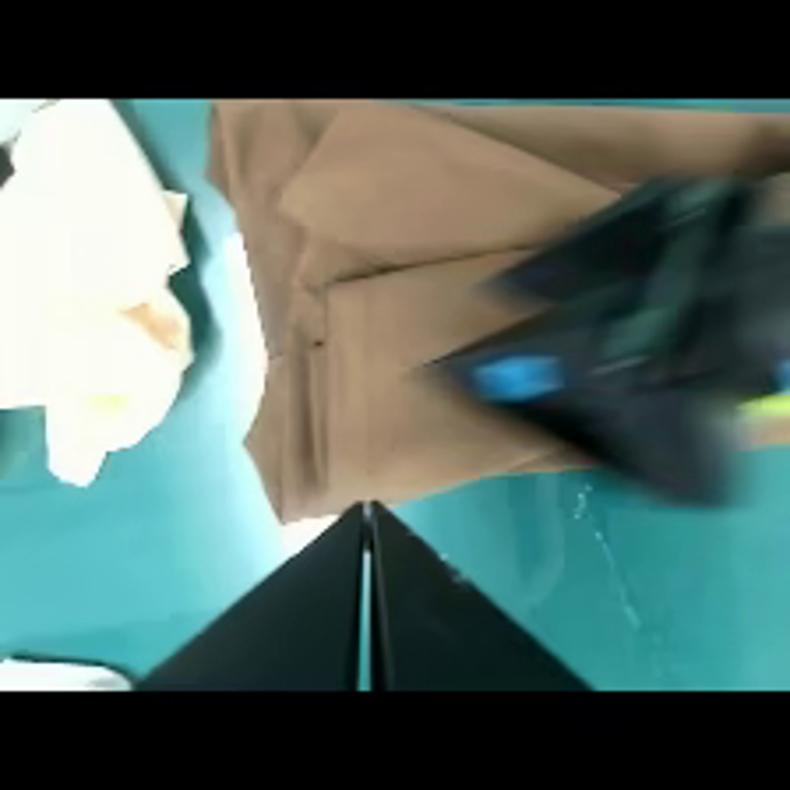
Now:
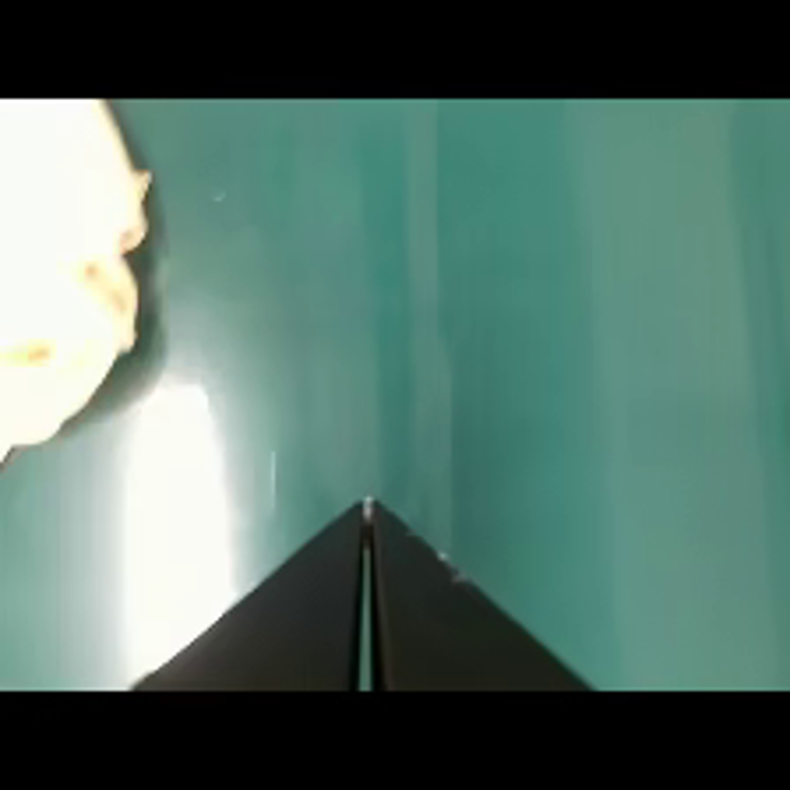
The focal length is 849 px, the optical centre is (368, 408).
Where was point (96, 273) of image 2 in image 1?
[149, 308]
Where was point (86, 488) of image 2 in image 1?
[174, 474]
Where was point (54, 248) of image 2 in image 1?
[109, 292]
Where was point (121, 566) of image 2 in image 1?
[213, 535]
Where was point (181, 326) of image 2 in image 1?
[233, 325]
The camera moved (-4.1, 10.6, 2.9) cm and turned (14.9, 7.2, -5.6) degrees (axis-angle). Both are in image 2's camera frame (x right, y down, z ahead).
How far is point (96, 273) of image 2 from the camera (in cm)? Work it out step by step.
Match in image 1: (149, 308)
Lens distortion: small
With the camera's turn undone = (149, 308) rotated by (-14.9, -7.2, 5.6) degrees = (31, 503)
Parallax in y = 503 - 273 = 230 px
Pixels from centre = 503 - 408 = 95 px
Depth = (focal length × move down - pixels from centre × move ahead) / parallax = (849 × 10.6 - 95 × 2.9) / 230 = (8999.4 - 275.5) / 230 = 8723.9 / 230 = 37.9 cm
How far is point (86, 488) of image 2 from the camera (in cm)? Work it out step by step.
Match in image 1: (174, 474)
Lens distortion: small
With the camera's turn undone = (174, 474) rotated by (-14.9, -7.2, 5.6) degrees = (26, 686)
Parallax in y = 686 - 488 = 198 px
Pixels from centre = 686 - 408 = 278 px
Depth = (focal length × move down - pixels from centre × move ahead) / parallax = (849 × 10.6 - 278 × 2.9) / 198 = (8999.4 - 806.2) / 198 = 8193.2 / 198 = 41.4 cm
